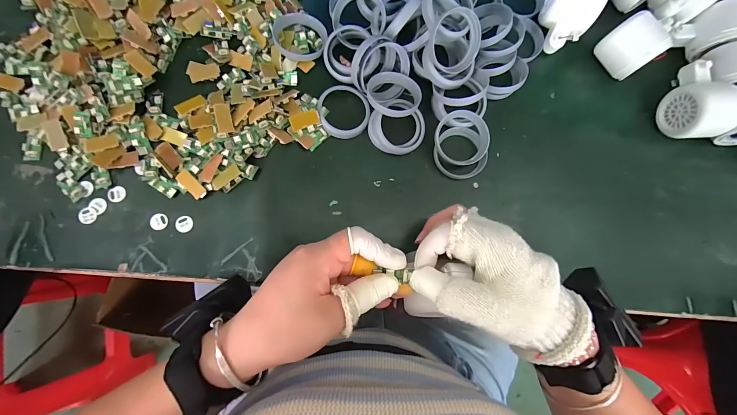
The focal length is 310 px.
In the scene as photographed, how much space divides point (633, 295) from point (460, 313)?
25.7 centimetres

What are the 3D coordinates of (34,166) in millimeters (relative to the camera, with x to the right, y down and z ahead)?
(-351, -43, 330)

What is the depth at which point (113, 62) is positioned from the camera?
1.106 feet

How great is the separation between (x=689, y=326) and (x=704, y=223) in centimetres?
49.6

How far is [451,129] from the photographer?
0.355 m

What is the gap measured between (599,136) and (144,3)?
546 millimetres

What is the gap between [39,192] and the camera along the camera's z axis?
0.323 meters

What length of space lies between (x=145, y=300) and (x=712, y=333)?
130.8 cm

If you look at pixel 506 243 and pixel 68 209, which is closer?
pixel 506 243

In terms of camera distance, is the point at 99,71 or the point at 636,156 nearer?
the point at 99,71

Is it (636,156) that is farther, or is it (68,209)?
(636,156)

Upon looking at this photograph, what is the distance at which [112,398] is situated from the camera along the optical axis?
22.9 cm

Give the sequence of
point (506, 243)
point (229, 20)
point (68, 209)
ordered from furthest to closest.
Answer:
point (229, 20)
point (68, 209)
point (506, 243)

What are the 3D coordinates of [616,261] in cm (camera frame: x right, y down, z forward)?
(28.4, 6.2, 35.9)

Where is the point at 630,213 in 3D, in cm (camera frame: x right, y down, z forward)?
(30.8, 0.7, 36.8)

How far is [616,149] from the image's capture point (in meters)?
0.372

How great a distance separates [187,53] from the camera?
1.179ft

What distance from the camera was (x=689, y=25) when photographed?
0.379m

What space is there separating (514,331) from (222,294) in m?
0.226

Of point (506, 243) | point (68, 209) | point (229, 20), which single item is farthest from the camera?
point (229, 20)

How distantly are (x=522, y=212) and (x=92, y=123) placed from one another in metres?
0.473

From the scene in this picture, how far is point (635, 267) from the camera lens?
353 millimetres

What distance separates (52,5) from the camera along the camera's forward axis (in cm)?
35.7
